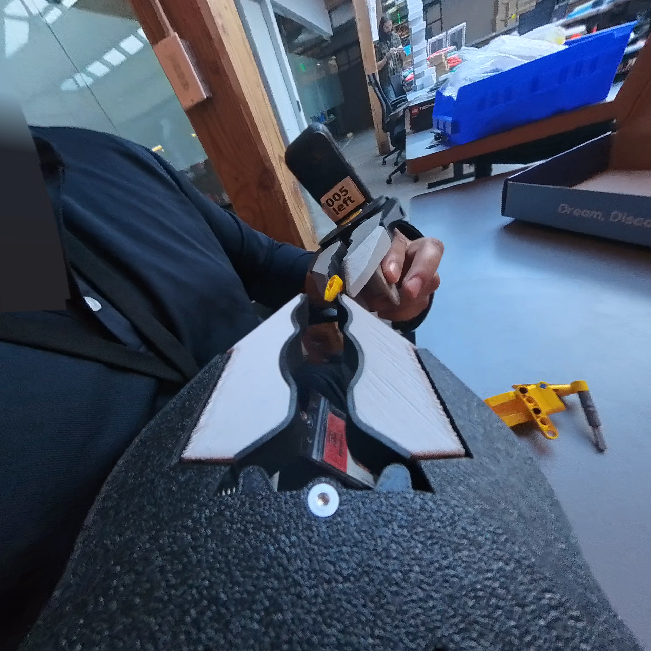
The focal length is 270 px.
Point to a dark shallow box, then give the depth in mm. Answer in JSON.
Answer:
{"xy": [563, 215], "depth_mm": 365}

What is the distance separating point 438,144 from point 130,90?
3297mm

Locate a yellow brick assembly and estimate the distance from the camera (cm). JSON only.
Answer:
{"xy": [528, 405], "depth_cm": 20.6}

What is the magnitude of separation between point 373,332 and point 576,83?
76.5 cm

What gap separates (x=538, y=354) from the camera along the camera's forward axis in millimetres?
259

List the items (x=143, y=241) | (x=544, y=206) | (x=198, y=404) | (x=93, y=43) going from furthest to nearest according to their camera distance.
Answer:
(x=93, y=43) → (x=544, y=206) → (x=143, y=241) → (x=198, y=404)

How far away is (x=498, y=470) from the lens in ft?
0.199

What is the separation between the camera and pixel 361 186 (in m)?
0.259

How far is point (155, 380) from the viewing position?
21.0cm

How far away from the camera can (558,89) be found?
52.4cm

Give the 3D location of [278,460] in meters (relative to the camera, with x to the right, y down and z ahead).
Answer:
(-0.012, 0.035, 0.071)

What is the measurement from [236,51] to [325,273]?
0.839m

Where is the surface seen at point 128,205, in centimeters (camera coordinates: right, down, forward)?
(-18.6, -11.3, 25.9)

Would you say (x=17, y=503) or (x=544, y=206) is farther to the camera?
(x=544, y=206)

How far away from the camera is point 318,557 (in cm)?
4.4

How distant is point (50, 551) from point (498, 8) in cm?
740.6

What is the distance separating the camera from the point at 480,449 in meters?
0.065

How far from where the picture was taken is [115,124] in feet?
7.921

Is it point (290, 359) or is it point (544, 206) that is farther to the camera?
point (544, 206)

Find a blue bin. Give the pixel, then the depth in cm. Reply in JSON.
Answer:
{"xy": [528, 84], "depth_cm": 52.0}
